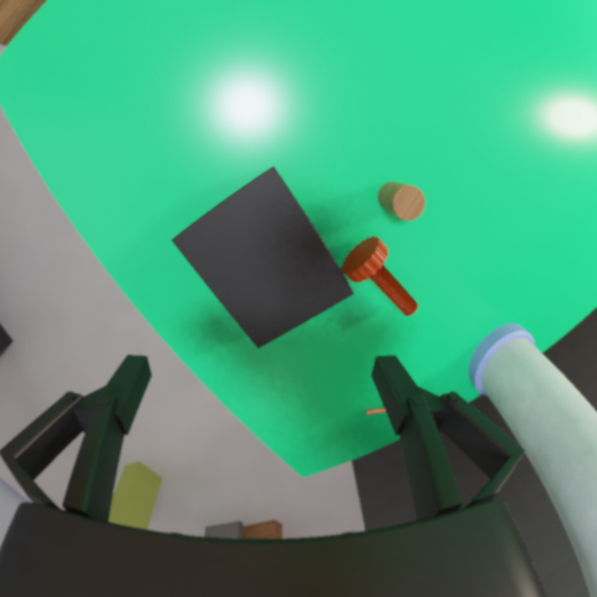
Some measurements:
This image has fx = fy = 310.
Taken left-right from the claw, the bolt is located 8 cm to the right.
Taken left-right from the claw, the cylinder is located 10 cm to the right.
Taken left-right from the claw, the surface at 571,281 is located 37 cm to the right.
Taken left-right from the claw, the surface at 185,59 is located 6 cm to the left.
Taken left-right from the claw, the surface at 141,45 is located 9 cm to the left.
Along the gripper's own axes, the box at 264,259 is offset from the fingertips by 0 cm to the right, 1 cm up and 11 cm forward.
